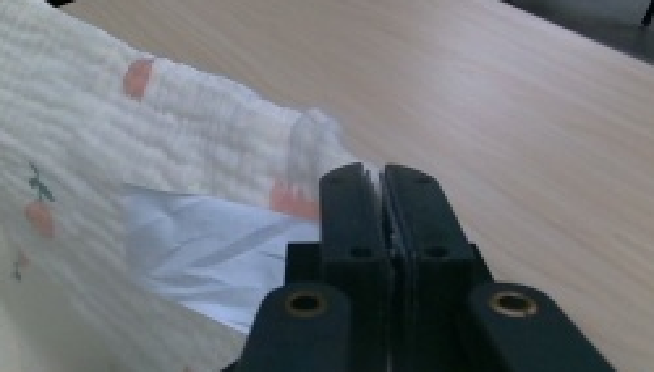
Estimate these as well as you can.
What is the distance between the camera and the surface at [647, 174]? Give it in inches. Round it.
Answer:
Around 14 inches.
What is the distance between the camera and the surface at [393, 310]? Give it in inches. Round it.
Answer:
Around 3 inches.
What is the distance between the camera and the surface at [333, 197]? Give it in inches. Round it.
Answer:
Around 4 inches.
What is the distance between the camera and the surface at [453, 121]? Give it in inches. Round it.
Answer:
Around 16 inches.
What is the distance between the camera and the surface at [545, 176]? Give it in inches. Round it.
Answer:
Around 14 inches.
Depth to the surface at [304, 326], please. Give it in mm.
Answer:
That's 64 millimetres.
